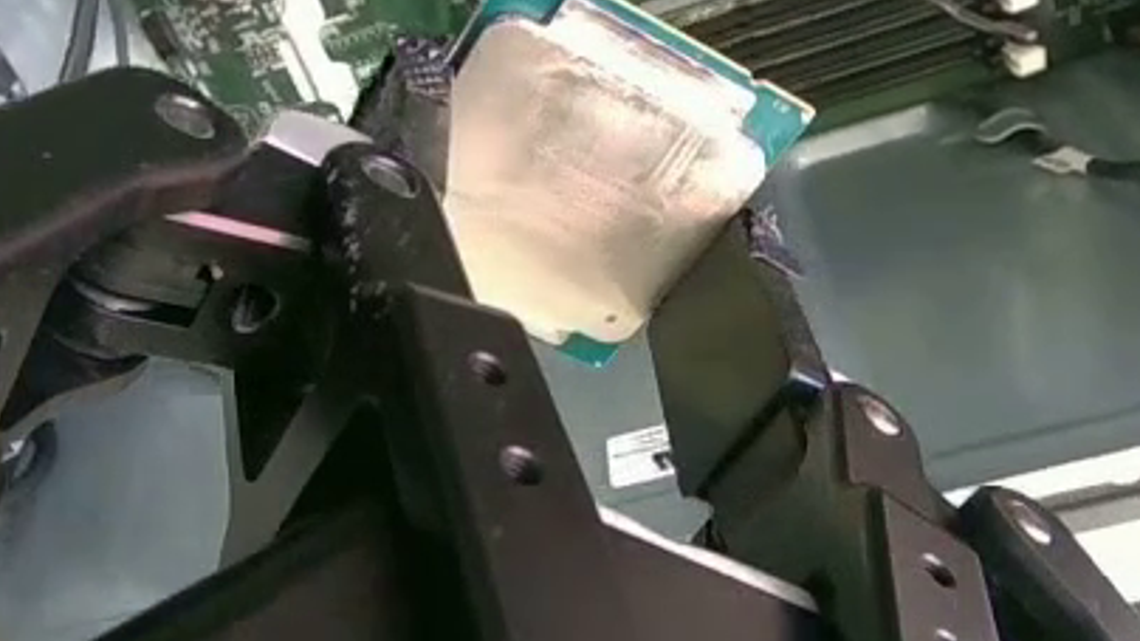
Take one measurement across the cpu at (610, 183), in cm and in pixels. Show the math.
True size ≈ 4.0 cm
Edge pixels: (449, 91), (706, 239)
Size in the image = √((706 - 449)² + (239 - 91)²) = 297 px
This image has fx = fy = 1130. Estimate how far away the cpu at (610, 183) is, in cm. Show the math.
Depth = focal length × true size / size in the image = 1130 × 4.0 / 297 = 15.2 cm
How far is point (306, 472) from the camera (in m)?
0.095
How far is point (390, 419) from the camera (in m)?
0.085
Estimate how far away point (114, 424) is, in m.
0.349
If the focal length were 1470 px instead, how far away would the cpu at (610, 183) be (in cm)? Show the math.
Depth = focal length × true size / size in the image = 1470 × 4.0 / 297 = 19.8 cm
